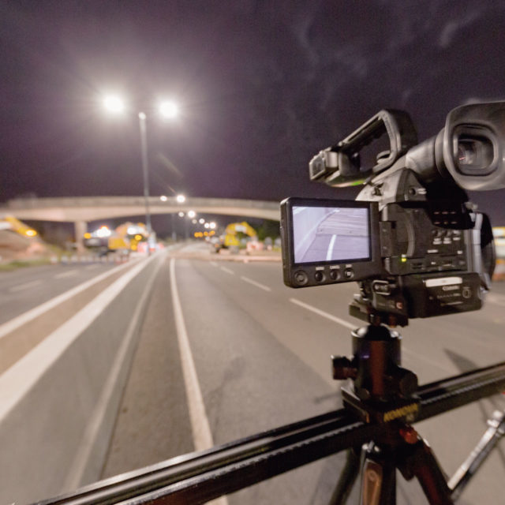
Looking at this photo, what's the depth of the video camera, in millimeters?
I'd say 387 mm.

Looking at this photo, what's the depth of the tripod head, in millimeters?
I'd say 394 mm.

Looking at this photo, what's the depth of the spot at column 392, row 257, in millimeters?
I'd say 385 mm.

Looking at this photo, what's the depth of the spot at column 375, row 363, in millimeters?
I'd say 397 mm.

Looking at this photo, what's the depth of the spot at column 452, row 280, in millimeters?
I'd say 399 mm.

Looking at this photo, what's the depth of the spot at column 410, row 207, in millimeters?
I'd say 388 mm.

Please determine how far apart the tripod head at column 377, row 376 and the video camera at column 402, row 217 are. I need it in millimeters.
About 192 mm.

